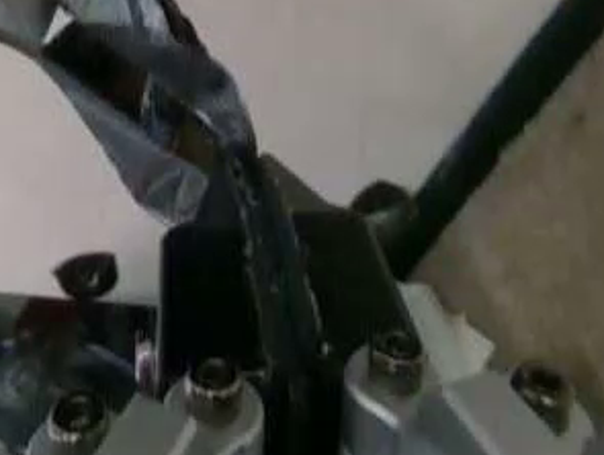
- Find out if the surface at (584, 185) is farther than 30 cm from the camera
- Yes.
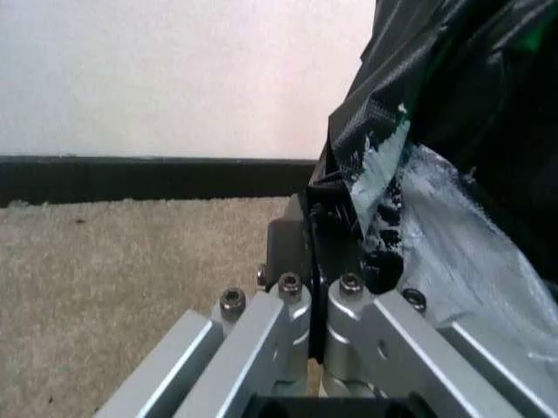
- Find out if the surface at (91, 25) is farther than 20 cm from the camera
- Yes.
